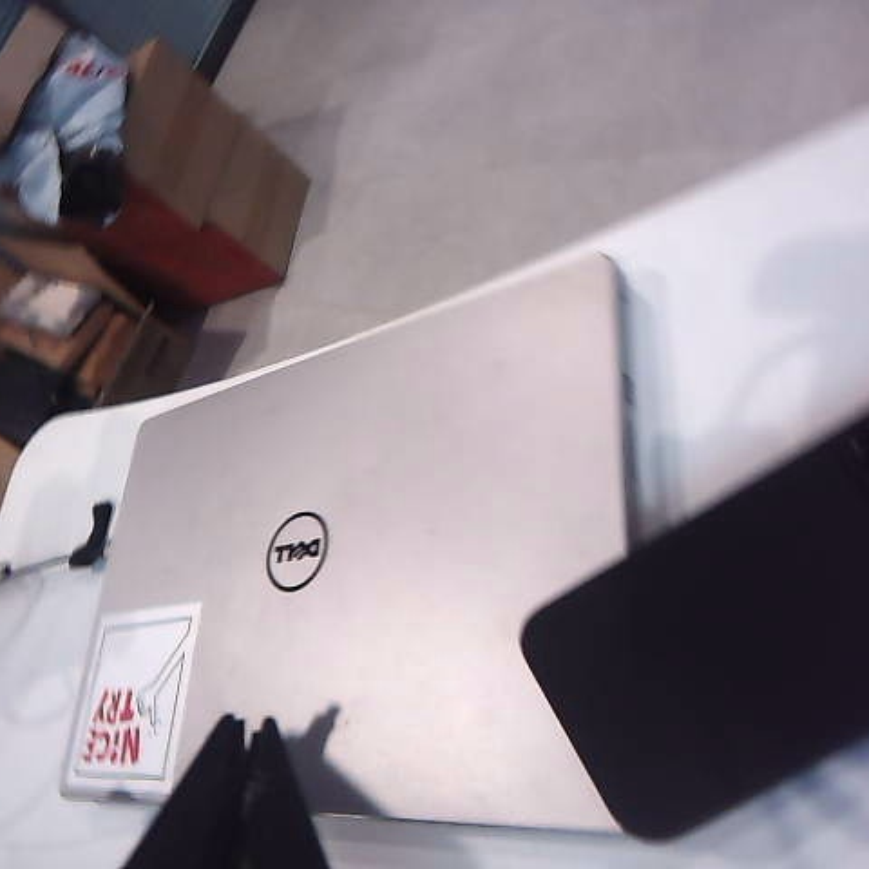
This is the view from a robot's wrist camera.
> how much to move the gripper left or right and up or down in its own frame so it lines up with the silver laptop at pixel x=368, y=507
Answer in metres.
Right 0.022 metres, down 0.148 metres.
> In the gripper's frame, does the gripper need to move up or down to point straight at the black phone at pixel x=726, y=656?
Down.
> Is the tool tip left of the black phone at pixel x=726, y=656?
Yep.
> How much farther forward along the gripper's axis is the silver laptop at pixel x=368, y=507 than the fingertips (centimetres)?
24.5 centimetres.
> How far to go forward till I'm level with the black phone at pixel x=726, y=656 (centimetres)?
11.9 centimetres.
